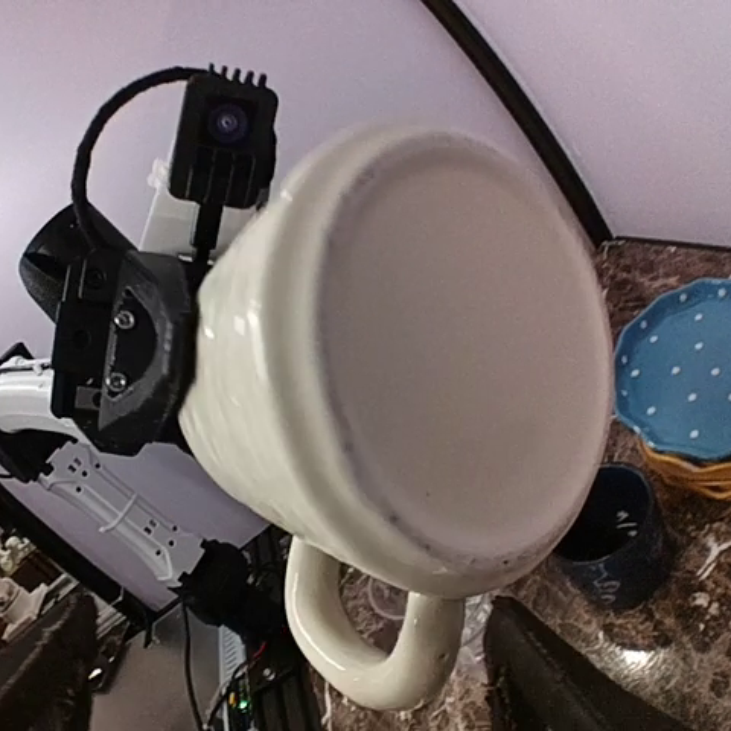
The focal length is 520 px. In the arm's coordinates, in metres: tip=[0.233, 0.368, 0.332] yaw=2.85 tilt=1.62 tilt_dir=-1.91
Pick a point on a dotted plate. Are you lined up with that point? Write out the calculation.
Dotted plate: pixel (705, 357)
Going straight down, the gripper lands at: (376, 690)
Gap right in the image ≈ 0.247 m
Gap up in the image ≈ 0.261 m
Image right, in the arm's axes = (cos(yaw), sin(yaw)) = (cos(2.85), sin(2.85)) = (-0.958, 0.287)
Image up, in the arm's axes = (-sin(yaw), cos(yaw)) = (-0.287, -0.958)
Move = gap right × image right + gap up × image up = 0.247 × (-0.958, 0.287) + 0.261 × (-0.287, -0.958) = (-0.312, -0.179) m
Target = tip + move = (0.233, 0.368) + (-0.312, -0.179) = (-0.079, 0.189) m
Distance to move = √((-0.312)² + (-0.179)²) = 0.360 m
Lined up (within 0.02 m)? 0.360 ≥ 0.02, so no
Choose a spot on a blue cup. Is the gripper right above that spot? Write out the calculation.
Blue cup: pixel (614, 555)
Going straight down, the gripper lands at: (376, 690)
Gap right in the image ≈ 0.075 m
Gap up in the image ≈ 0.147 m
Image right, in the arm's axes = (cos(yaw), sin(yaw)) = (cos(2.85), sin(2.85)) = (-0.958, 0.287)
Image up, in the arm's axes = (-sin(yaw), cos(yaw)) = (-0.287, -0.958)
Move = gap right × image right + gap up × image up = 0.075 × (-0.958, 0.287) + 0.147 × (-0.287, -0.958) = (-0.114, -0.119) m
Target = tip + move = (0.233, 0.368) + (-0.114, -0.119) = (0.119, 0.249) m
Distance to move = √((-0.114)² + (-0.119)²) = 0.165 m
Lined up (within 0.02 m)? 0.165 ≥ 0.02, so no
